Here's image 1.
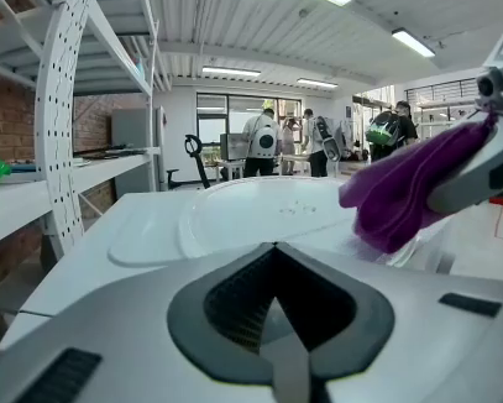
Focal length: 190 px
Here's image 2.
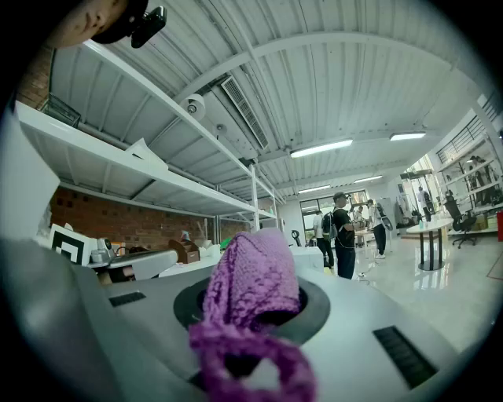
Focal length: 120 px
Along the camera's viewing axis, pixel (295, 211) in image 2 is 5.36 m out.
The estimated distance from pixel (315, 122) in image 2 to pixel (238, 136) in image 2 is 1.42 m.
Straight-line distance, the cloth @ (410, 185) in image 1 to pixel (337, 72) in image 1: 4.80 m.
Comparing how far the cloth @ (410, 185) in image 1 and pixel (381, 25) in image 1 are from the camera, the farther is pixel (381, 25) in image 1.
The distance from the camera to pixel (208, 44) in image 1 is 2.57 m.
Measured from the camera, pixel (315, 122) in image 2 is 1.76 m away.
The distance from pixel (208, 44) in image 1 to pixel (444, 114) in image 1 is 5.30 m.
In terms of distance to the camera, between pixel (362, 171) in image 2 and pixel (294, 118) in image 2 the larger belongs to pixel (362, 171) in image 2.
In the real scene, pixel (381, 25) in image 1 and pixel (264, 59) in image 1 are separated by 2.21 m, point to point.
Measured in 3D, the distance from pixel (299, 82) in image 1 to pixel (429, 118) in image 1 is 3.28 m.
